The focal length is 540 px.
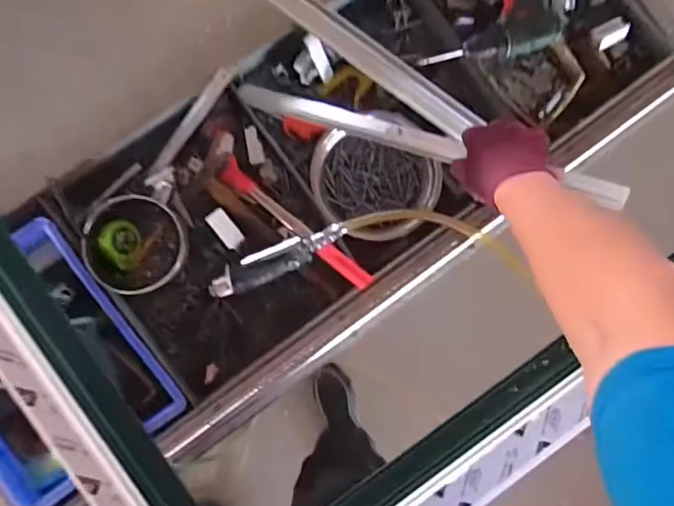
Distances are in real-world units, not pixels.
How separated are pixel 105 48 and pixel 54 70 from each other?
0.477ft

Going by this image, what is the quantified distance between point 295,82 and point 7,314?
0.59m

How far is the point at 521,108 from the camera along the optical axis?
0.91m

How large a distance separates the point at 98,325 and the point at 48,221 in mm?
167

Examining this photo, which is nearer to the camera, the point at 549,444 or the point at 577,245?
the point at 577,245

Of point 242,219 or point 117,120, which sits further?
point 117,120

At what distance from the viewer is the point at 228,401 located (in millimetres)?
696

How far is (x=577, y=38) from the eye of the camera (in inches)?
37.42

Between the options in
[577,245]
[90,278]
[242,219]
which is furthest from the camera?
[242,219]

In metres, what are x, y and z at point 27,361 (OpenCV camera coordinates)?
(-0.273, 0.095, 0.474)

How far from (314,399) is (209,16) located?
109.3 cm

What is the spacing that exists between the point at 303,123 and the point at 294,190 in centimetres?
11.1

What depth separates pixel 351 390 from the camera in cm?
135.6

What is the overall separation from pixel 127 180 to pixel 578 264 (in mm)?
703

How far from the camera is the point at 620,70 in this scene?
0.95 meters

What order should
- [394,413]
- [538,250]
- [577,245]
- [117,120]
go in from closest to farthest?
[577,245], [538,250], [394,413], [117,120]

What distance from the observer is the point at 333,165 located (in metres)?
0.91

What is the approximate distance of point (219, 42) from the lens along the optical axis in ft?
5.15

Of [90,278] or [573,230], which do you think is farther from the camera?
[90,278]

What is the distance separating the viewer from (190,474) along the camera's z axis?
139.6 cm

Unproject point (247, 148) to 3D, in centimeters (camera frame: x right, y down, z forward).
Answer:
(-14.6, -17.1, 87.8)

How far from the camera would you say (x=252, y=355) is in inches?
34.62

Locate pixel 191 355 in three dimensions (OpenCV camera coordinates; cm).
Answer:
(-23.7, 16.7, 87.2)
